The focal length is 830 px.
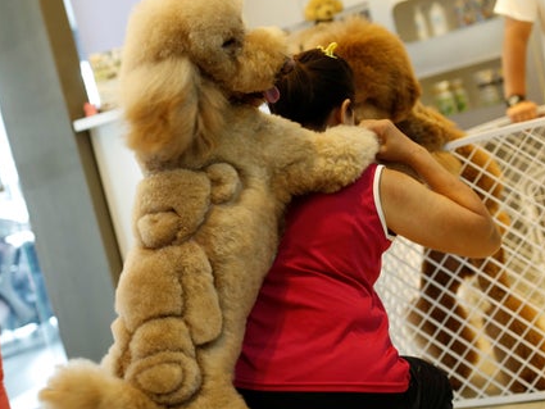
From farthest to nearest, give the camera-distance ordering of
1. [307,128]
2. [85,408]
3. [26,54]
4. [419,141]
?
1. [26,54]
2. [419,141]
3. [307,128]
4. [85,408]

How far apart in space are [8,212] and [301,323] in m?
2.55

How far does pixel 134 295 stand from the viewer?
1118 mm

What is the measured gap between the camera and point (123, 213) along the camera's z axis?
10.2 ft

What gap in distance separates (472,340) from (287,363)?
116 centimetres

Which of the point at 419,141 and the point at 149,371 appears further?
the point at 419,141

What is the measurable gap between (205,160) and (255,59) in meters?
0.16

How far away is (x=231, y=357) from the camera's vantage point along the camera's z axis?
1.16 metres

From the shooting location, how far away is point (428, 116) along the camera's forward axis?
2.11 meters

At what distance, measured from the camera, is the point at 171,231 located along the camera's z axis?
3.72 feet

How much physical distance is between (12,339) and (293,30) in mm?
2090

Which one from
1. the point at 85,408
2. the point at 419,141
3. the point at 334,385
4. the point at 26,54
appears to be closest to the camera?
the point at 85,408

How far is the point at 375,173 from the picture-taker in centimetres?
128

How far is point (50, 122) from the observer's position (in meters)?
3.06

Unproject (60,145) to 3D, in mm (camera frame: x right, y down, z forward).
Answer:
(-793, -222, 3063)

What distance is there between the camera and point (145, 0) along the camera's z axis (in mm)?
1187

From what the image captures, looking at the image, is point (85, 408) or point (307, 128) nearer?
point (85, 408)

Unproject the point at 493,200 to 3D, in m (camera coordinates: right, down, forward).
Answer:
(0.55, -0.01, 2.13)

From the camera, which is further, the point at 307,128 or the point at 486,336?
the point at 486,336

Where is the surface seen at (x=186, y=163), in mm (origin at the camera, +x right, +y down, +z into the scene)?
(-123, -59, 1178)

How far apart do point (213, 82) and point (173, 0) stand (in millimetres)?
125

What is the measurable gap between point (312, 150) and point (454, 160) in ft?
2.87

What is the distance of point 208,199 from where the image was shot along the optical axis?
1.16 m
